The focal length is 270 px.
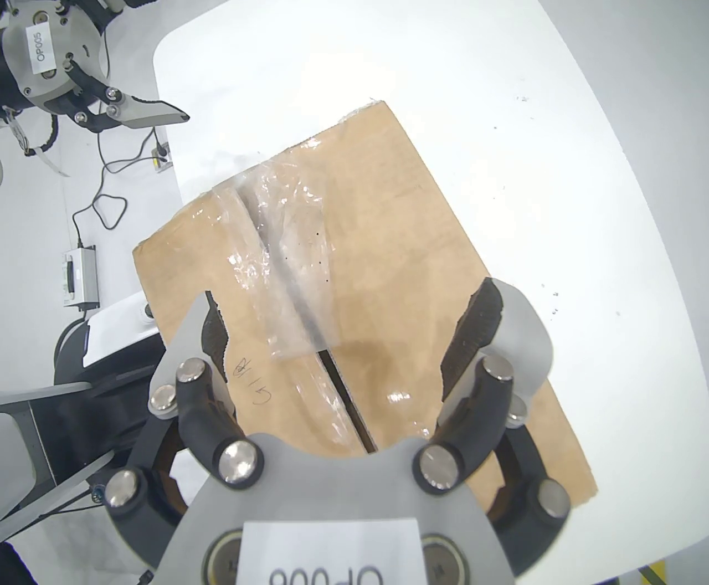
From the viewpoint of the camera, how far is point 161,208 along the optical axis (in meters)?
1.092

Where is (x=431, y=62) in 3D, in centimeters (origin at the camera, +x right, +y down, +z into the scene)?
(11.9, -30.3, 34.4)

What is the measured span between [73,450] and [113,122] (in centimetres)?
82.8

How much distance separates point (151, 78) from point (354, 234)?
1582mm

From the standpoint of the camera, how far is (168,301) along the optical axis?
0.207 meters

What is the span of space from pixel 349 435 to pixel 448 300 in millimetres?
108

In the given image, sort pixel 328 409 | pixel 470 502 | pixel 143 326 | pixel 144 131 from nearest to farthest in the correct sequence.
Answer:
pixel 470 502, pixel 328 409, pixel 143 326, pixel 144 131

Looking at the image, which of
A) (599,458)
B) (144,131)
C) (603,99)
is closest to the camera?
(599,458)

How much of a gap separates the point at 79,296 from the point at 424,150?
1428mm

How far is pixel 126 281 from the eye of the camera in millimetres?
1100

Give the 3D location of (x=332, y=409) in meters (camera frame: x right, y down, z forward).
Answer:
(-0.008, 0.083, 0.175)

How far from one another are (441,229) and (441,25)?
0.376m

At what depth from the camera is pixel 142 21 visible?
3.823 feet

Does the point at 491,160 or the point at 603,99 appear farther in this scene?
the point at 603,99

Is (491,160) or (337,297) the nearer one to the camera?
(337,297)

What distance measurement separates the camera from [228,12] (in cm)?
40.7

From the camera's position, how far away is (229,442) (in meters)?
0.063

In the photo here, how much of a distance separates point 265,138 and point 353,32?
7.96 inches

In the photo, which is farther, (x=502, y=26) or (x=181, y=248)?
(x=502, y=26)

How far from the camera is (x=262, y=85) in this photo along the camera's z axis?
0.387 meters

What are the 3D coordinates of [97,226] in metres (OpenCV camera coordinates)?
(-1.103, -0.259, 1.143)

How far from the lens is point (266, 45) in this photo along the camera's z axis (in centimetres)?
39.0

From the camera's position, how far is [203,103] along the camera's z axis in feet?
1.323
